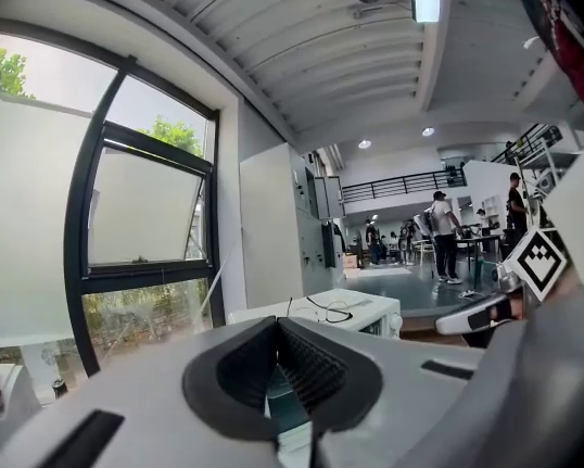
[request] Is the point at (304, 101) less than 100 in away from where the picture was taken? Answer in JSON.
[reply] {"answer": true}
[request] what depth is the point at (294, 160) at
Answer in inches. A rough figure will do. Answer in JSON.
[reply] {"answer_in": 42}
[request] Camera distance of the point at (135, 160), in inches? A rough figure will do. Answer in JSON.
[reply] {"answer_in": 28}
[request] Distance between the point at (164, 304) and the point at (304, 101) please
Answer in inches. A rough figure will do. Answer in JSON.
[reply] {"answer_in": 98}
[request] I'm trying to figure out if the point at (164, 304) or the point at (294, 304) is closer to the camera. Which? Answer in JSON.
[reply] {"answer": "point at (294, 304)"}
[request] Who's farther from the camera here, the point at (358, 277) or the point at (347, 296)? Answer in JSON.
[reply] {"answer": "point at (358, 277)"}
